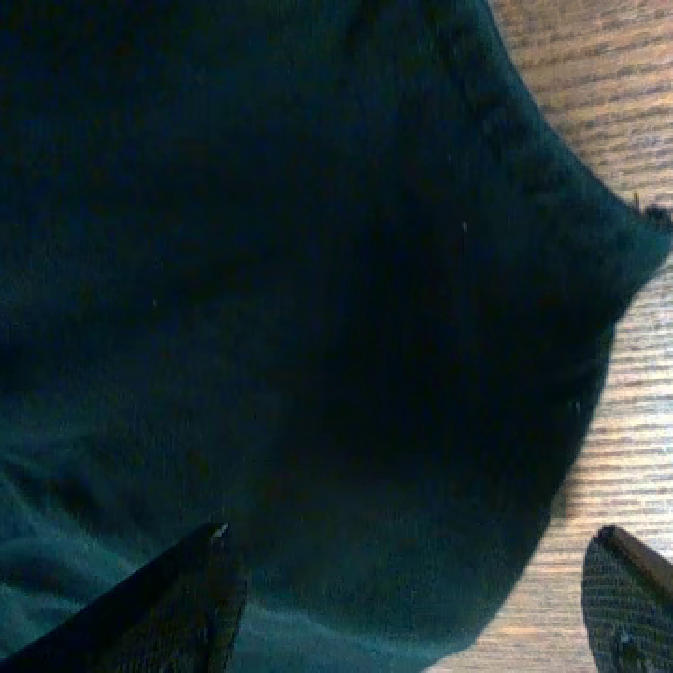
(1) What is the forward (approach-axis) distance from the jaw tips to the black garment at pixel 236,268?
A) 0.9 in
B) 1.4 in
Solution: A
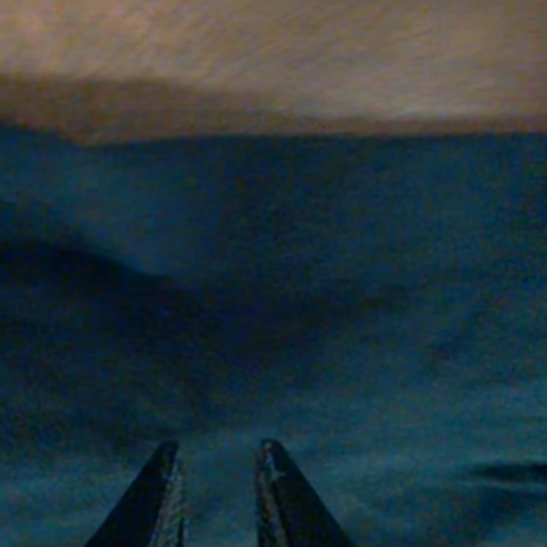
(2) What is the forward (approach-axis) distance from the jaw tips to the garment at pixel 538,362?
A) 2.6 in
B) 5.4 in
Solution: A
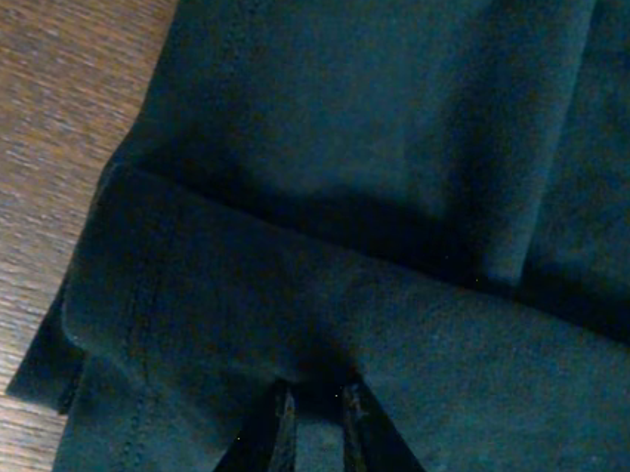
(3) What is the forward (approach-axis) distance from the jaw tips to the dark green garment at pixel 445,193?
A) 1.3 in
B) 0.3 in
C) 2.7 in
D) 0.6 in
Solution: A
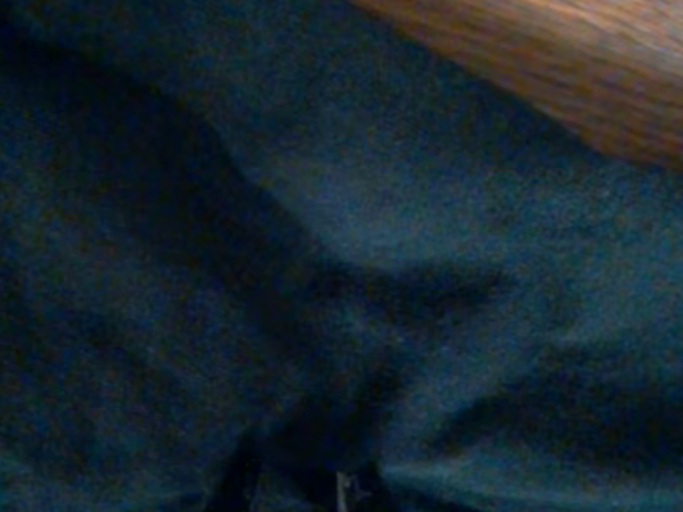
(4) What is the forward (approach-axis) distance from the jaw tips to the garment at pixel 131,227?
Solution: 0.6 in
